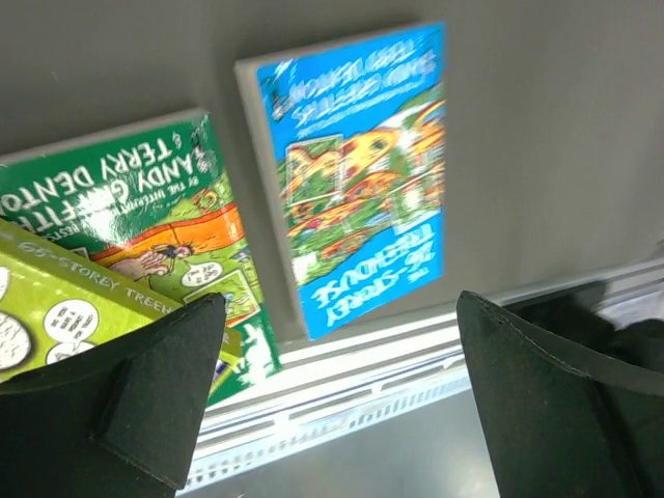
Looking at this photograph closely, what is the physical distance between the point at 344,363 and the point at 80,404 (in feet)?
1.058

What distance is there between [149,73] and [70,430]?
19.2 cm

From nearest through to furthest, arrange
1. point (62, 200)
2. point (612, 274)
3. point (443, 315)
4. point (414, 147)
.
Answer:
point (62, 200)
point (414, 147)
point (443, 315)
point (612, 274)

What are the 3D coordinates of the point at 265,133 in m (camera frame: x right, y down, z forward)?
(-0.039, -0.062, 0.215)

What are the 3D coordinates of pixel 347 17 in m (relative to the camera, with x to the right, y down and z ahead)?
(0.006, -0.139, 0.240)

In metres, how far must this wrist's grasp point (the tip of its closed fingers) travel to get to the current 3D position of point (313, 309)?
0.153

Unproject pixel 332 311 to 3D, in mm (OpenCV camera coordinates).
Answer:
(-4, 47, 309)

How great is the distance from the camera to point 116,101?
0.674ft

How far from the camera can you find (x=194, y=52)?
0.695 feet

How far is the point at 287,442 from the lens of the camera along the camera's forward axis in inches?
15.25

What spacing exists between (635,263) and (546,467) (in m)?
0.624

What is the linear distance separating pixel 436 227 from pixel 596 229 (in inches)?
11.09

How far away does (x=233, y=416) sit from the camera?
34.0 centimetres

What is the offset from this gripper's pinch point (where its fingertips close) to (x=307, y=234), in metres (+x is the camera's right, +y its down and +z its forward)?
(-0.020, -0.029, 0.115)

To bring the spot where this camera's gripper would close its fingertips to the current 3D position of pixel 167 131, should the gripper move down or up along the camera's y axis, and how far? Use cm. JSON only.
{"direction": "up", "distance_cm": 7.9}

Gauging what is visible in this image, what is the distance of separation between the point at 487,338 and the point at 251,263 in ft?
0.566

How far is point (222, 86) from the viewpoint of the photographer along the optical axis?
22.6cm

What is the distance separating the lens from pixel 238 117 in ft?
0.775

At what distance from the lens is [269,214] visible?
271mm

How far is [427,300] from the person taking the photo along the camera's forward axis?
394 mm

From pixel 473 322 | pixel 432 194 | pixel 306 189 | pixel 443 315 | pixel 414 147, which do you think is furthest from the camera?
pixel 443 315

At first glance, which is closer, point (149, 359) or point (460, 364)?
point (149, 359)

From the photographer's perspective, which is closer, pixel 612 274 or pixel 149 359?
pixel 149 359

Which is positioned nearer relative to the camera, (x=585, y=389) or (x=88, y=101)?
(x=585, y=389)

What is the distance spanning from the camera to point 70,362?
85mm

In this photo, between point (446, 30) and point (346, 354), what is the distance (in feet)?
0.894

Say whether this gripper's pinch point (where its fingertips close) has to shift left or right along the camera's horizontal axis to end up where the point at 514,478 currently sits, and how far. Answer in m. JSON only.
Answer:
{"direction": "right", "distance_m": 0.044}
